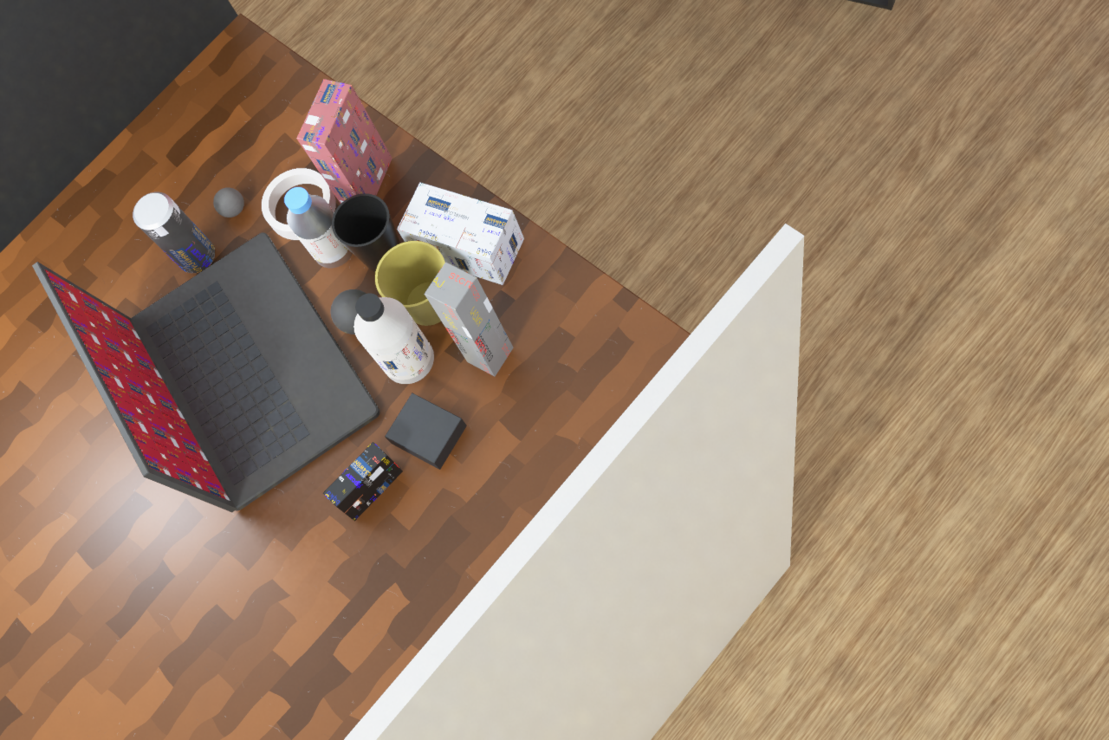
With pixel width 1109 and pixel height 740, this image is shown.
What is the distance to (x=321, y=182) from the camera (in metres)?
1.64

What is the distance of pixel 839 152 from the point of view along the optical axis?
2581 mm

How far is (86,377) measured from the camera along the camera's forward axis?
162.0 cm

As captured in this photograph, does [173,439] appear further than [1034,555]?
No

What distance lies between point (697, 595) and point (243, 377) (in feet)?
2.24

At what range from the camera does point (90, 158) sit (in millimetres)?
1810

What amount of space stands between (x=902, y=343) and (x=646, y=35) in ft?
3.00

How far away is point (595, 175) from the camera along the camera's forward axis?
2.66m

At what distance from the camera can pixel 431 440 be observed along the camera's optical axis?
1475 mm

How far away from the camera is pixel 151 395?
58.90 inches

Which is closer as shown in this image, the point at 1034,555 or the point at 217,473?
the point at 217,473

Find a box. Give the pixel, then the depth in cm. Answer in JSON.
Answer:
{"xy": [425, 431], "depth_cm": 148.0}

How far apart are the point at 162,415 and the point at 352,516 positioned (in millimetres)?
260

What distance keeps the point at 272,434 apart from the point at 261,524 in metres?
0.11

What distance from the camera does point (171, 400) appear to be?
1551mm

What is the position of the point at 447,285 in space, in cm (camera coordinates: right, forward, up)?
(-11.7, 134.7, 9.2)

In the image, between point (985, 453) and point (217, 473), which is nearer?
point (217, 473)

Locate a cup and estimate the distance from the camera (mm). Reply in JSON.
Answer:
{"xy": [411, 278], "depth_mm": 1566}

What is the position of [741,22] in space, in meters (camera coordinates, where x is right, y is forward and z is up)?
(0.414, 2.739, 0.771)
